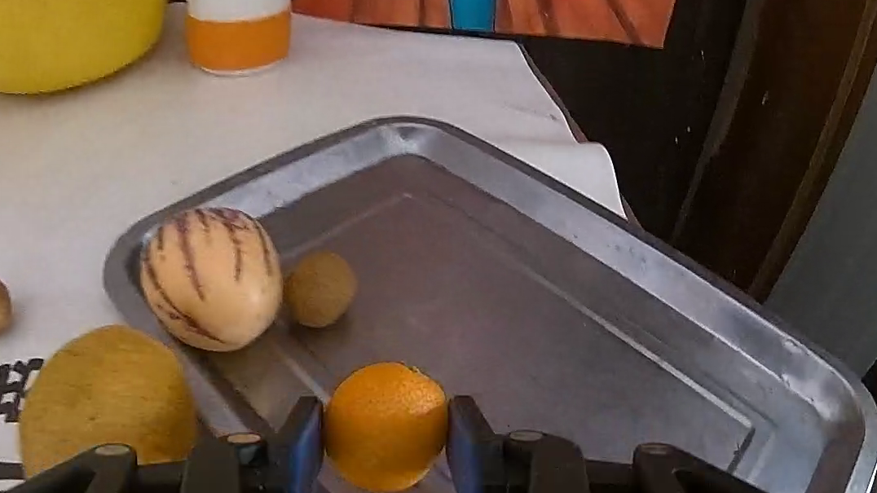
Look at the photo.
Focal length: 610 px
<question>Select the object that is smaller in real life: the striped melon at column 209, row 269 or the brown fruit at column 322, row 283.</question>
<answer>The brown fruit.</answer>
<question>Horizontally in the photo, is the path from the brown fruit at column 322, row 283 to the metal tray at column 503, row 283 to the right or to the left?</question>
<answer>Right.</answer>
<question>Could you check if the metal tray at column 503, row 283 is to the left or right of the striped melon at column 209, row 269 in this image?</question>
<answer>Right.</answer>
